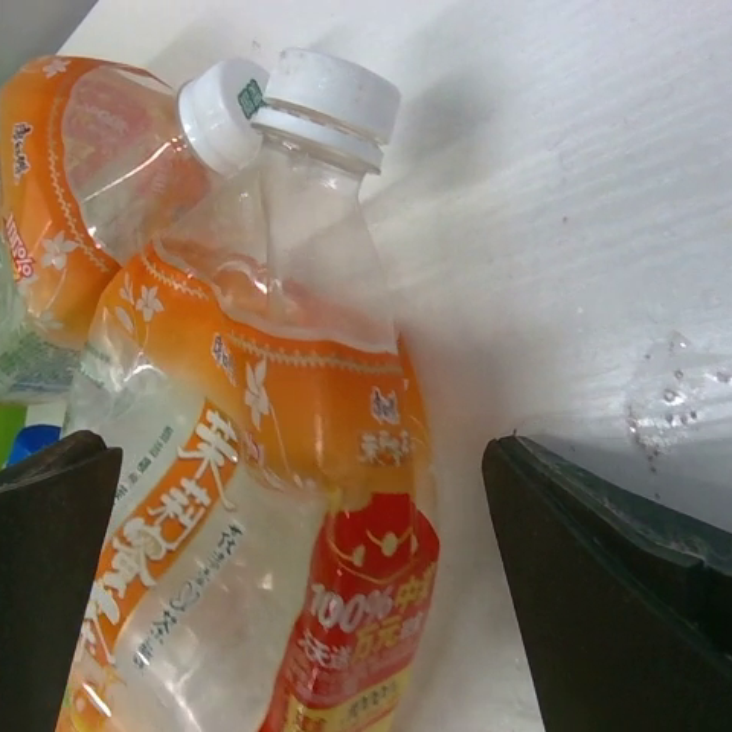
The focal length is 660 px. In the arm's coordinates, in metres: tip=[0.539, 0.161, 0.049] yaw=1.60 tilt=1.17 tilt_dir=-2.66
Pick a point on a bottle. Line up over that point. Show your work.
Bottle: pixel (87, 153)
Spot straight below the gripper: (300, 445)
Offset right in the picture ≈ -0.071 m
Offset up in the picture ≈ 0.085 m
Picture right, in the arm's axes = (cos(yaw), sin(yaw)) = (cos(1.60), sin(1.60)) = (-0.029, 1.000)
Picture up, in the arm's axes = (-sin(yaw), cos(yaw)) = (-1.000, -0.029)
Move = offset right × picture right + offset up × picture up = -0.071 × (-0.029, 1.000) + 0.085 × (-1.000, -0.029) = (-0.083, -0.073) m
Target = tip + move = (0.539, 0.161) + (-0.083, -0.073) = (0.456, 0.088) m
Length of the move = √((-0.083)² + (-0.073)²) = 0.111 m
Lined up before moving (within 0.02 m)? 0.111 ≥ 0.02, so no
